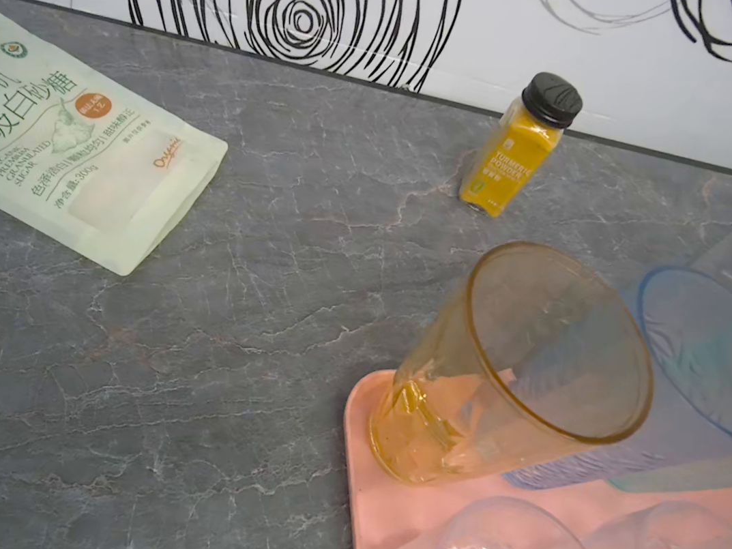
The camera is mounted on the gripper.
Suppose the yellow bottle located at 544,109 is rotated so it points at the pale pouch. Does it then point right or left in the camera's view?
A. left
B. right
A.
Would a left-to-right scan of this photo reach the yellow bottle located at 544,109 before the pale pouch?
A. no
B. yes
A.
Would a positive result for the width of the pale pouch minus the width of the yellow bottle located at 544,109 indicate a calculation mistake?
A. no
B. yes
A.
